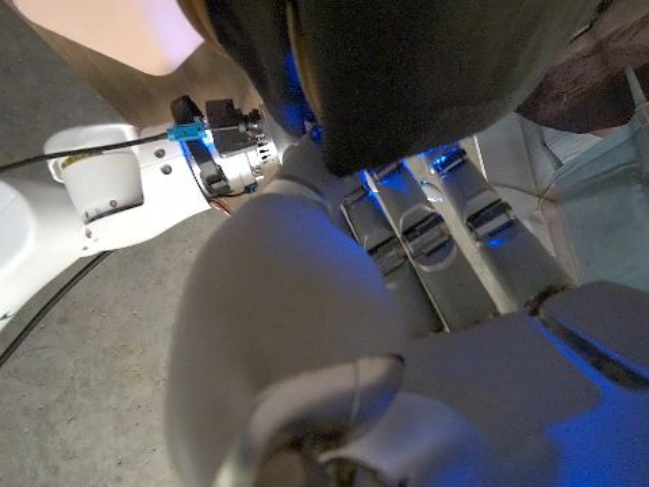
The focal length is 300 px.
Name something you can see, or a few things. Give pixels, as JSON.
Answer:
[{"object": "dark backpack", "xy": [415, 66]}]

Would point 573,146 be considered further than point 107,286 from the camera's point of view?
No

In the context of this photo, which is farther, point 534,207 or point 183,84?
point 534,207

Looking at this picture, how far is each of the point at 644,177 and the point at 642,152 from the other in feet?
0.12

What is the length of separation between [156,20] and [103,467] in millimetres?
788

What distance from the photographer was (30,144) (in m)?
0.70

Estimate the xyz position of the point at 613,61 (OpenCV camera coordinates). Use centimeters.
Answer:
(43.1, -24.8, 42.3)

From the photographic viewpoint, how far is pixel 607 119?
1.492 ft

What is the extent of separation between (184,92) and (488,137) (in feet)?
2.18

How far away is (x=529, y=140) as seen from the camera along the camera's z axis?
0.66 meters

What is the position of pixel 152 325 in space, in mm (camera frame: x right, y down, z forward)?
(-381, 170, 698)

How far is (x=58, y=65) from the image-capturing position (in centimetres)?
72.7

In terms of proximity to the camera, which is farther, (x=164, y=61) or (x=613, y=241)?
(x=613, y=241)

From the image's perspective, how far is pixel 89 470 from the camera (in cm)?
64.5

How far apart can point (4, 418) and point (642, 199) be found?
121.7 centimetres

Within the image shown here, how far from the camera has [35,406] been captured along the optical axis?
25.71 inches

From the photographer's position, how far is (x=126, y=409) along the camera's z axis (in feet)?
2.19

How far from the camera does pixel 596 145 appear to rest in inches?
19.16
